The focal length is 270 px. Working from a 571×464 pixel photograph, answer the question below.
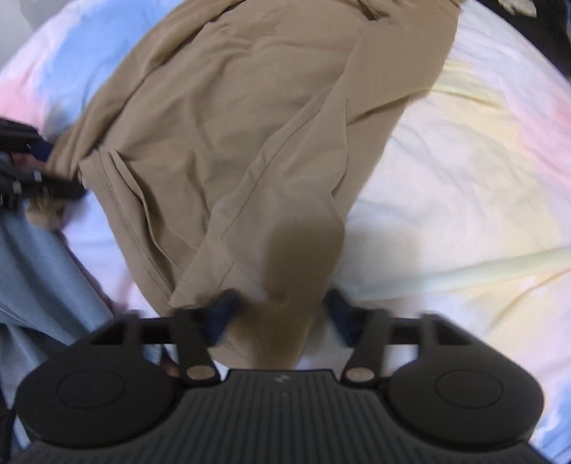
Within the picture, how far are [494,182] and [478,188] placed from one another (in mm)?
26

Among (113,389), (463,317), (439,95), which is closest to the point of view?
(113,389)

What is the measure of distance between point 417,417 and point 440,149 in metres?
0.191

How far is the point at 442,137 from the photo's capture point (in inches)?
6.96

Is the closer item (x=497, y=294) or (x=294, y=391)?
(x=294, y=391)

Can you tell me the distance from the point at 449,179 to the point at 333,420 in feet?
0.595

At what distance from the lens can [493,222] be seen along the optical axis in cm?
16.2

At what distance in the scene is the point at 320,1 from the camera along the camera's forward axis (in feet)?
0.679

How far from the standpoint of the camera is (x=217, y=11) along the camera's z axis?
0.206 meters

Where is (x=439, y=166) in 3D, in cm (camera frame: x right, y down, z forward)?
(11.2, -4.8, 16.9)

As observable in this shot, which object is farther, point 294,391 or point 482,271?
point 482,271

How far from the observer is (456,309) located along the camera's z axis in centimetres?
14.3

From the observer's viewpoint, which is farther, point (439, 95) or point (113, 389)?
point (439, 95)

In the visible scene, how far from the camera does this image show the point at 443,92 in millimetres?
192

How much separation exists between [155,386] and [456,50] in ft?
1.212

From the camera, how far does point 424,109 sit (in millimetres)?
183

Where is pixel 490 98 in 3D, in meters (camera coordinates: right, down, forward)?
(0.217, -0.141, 0.196)

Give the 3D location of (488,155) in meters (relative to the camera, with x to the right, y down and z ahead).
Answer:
(0.177, -0.066, 0.179)

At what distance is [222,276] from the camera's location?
13.9cm

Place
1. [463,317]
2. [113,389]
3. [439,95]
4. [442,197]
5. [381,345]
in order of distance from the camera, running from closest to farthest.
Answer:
[113,389] < [381,345] < [463,317] < [442,197] < [439,95]

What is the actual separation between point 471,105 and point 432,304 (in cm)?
19.4

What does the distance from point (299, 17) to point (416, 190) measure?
20.3 cm

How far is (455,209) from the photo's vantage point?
160mm
